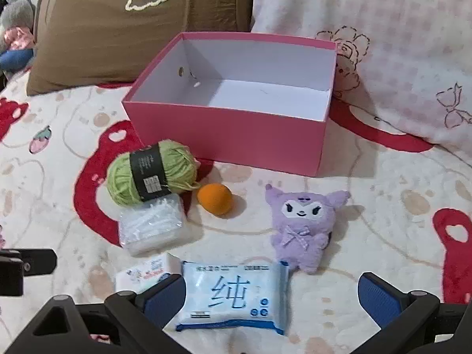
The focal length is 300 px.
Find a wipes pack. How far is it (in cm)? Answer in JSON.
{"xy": [224, 296], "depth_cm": 30.8}
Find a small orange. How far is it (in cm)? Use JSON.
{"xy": [213, 196], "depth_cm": 37.0}
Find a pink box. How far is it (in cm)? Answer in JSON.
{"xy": [240, 97], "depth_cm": 50.9}
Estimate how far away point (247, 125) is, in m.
0.356
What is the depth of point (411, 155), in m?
0.435
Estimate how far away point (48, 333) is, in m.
0.064
